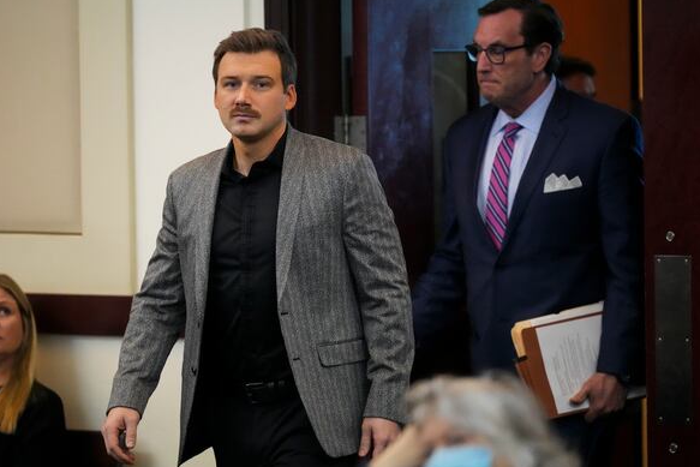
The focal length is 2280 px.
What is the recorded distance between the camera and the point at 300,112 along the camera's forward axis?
25.8ft

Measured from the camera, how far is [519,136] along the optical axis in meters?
6.84

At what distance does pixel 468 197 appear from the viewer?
22.3 feet

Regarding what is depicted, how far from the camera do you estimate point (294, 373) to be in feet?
18.3

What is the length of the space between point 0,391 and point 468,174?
1.94 meters

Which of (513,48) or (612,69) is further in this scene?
(612,69)

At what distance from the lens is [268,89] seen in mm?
5745

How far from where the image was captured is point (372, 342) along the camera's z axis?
5.66m

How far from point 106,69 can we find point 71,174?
481mm

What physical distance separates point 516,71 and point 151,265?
1336mm

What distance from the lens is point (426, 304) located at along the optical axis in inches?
281

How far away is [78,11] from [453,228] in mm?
1832

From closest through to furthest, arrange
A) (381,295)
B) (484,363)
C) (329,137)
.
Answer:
(381,295)
(484,363)
(329,137)

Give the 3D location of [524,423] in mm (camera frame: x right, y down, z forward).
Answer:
(150, 164, 1973)

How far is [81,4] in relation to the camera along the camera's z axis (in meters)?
8.05

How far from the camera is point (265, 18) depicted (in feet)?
25.1

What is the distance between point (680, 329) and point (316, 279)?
45.8 inches

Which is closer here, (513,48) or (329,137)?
(513,48)

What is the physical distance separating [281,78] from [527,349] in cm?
109

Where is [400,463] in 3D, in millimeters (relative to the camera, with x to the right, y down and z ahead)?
(44, 200, 1979)

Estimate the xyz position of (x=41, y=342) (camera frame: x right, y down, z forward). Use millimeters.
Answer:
(-1126, 399, 8335)

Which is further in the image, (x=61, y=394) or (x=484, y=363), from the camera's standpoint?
(x=61, y=394)

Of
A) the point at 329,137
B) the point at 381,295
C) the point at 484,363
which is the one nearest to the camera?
the point at 381,295
